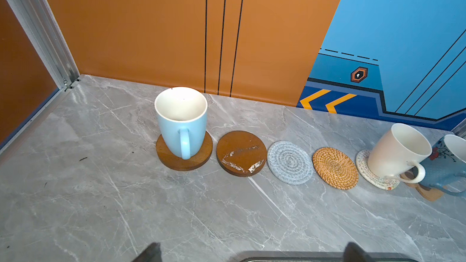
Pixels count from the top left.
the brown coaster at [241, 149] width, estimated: 10.6cm.
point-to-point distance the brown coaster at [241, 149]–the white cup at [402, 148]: 31.5cm.
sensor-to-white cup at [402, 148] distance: 38.5cm.
